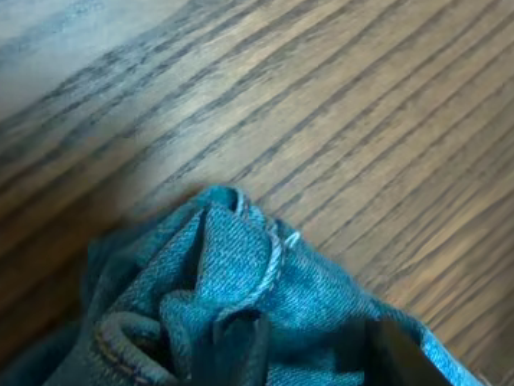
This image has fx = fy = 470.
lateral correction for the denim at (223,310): left
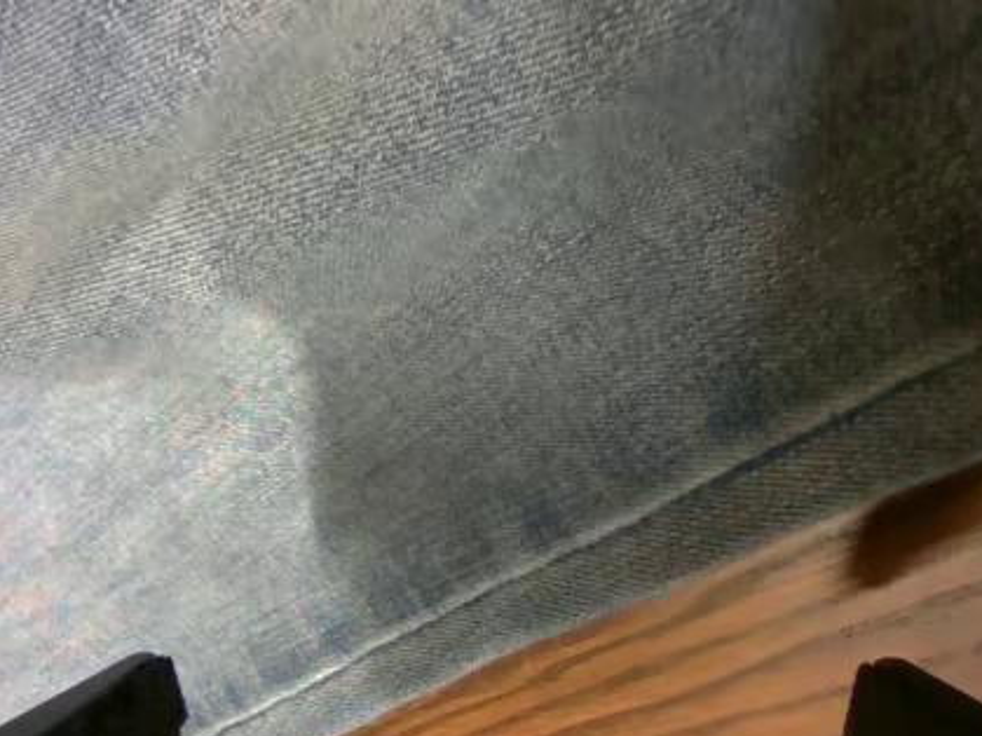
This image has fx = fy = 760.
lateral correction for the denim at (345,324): left
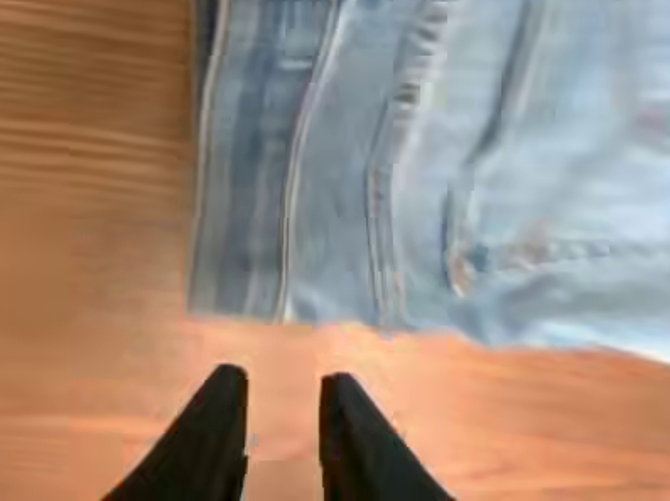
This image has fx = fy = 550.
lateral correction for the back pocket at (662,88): right
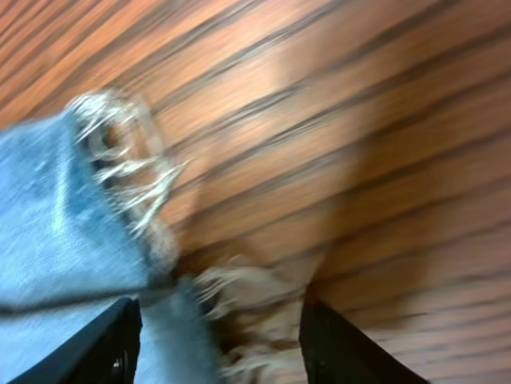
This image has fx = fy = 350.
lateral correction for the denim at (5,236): left
